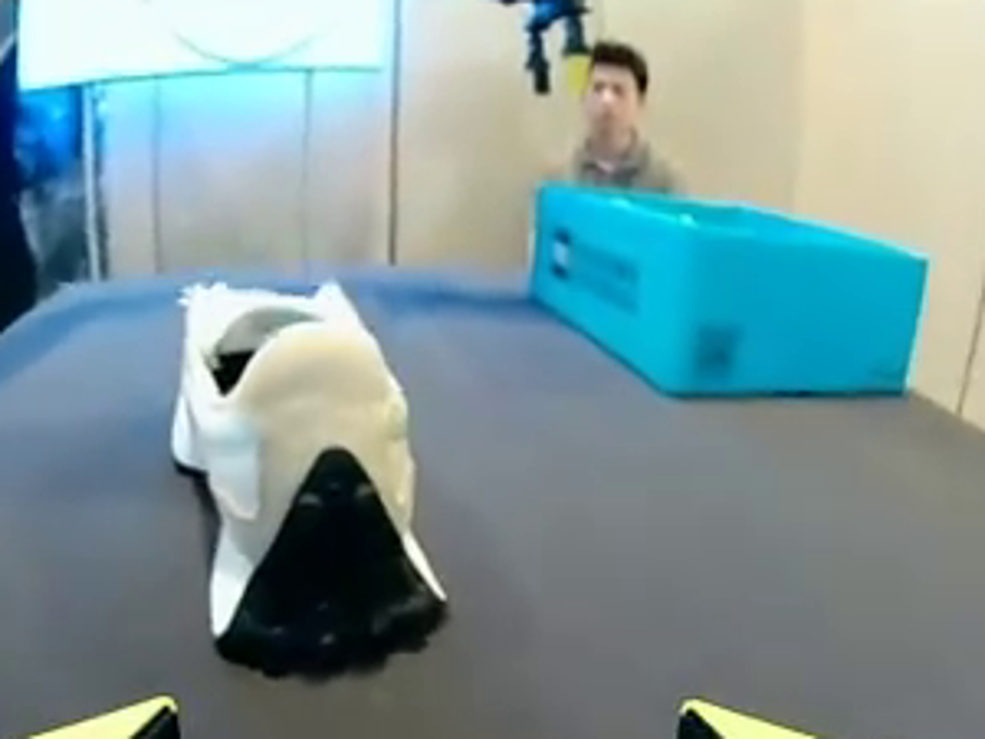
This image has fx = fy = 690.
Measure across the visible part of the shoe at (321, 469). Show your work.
Actual size ~ 7.7 cm
Opposite edges: (206, 491), (413, 452)
Size in the image = sqrt((413 - 206)**2 + (491 - 452)**2) = 211 px
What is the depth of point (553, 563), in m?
0.320
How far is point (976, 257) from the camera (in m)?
1.622
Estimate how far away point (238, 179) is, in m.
1.943
